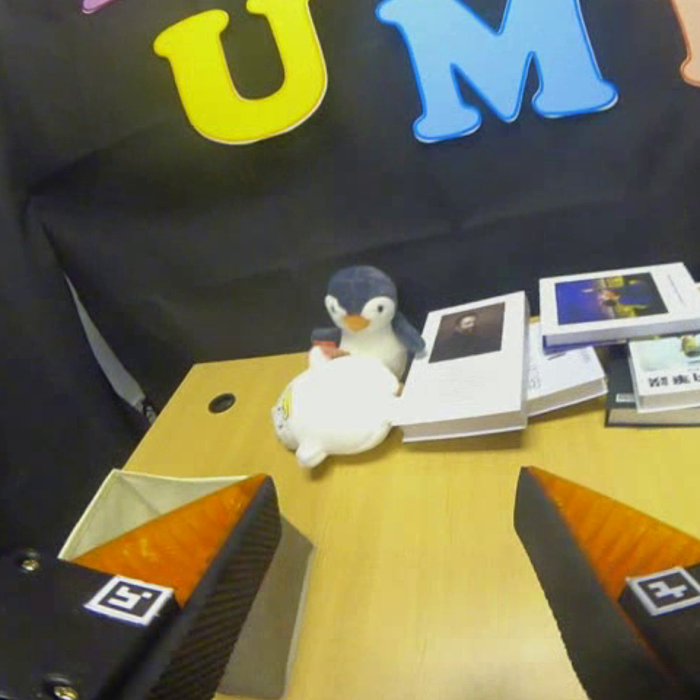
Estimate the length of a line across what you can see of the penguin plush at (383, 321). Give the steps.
True size ≈ 15.7 cm
Endpoints: (327, 296), (421, 338)
Apparent size = √((421 - 327)² + (338 - 296)²) = 103 px
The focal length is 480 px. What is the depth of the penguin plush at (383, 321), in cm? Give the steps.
Distance from the camera = focal length × true size / apparent size = 480 × 15.7 / 103 = 73.2 cm
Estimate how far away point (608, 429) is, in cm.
54.6
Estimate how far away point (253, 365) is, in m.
0.926
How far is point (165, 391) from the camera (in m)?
1.163
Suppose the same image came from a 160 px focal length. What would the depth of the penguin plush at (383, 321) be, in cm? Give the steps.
Distance from the camera = focal length × true size / apparent size = 160 × 15.7 / 103 = 24.4 cm
